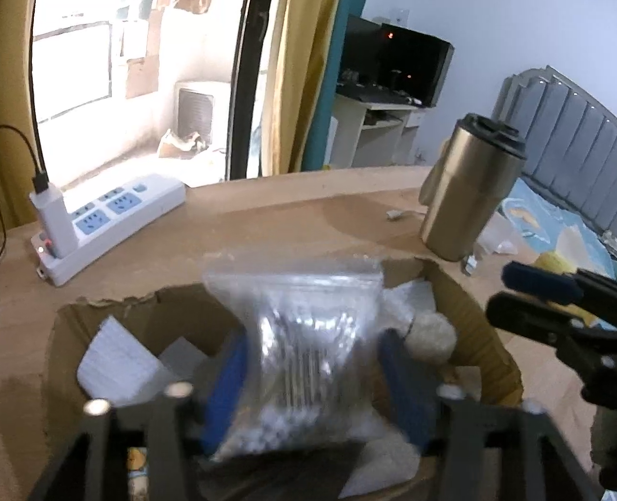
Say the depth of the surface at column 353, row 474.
Close to 99 mm.
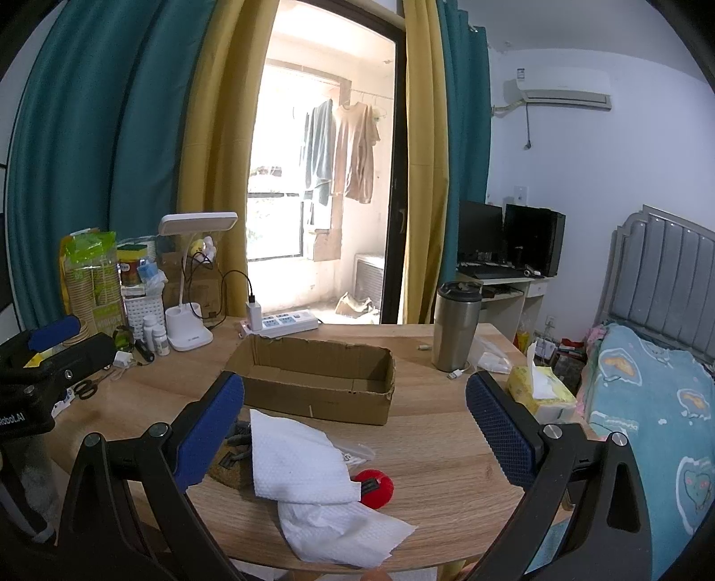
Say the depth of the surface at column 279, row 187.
Close to 2040 mm.
